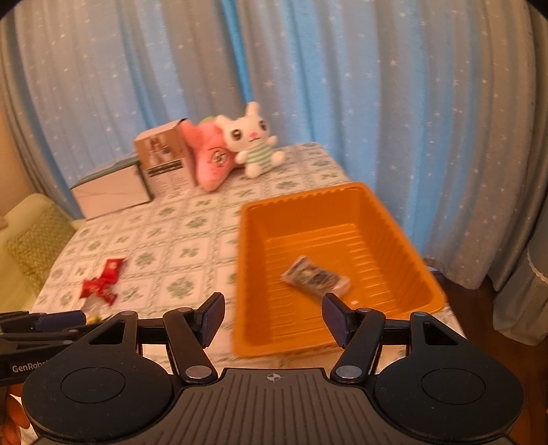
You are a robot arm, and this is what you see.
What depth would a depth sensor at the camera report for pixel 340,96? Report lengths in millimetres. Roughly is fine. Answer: 731 millimeters
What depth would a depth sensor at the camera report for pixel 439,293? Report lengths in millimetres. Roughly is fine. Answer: 215 millimeters
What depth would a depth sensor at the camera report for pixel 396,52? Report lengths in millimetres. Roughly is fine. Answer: 562 millimeters
